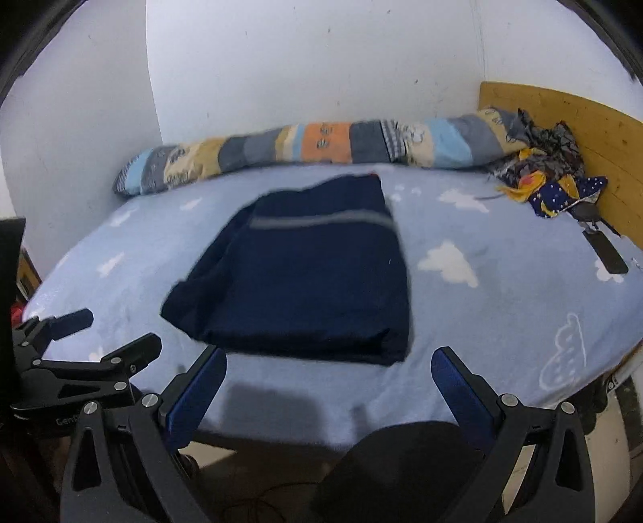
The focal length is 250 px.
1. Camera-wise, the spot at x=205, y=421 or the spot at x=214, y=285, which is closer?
spot at x=205, y=421
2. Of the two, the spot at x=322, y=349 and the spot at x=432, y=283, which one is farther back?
spot at x=432, y=283
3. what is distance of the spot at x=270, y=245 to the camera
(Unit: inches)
12.0
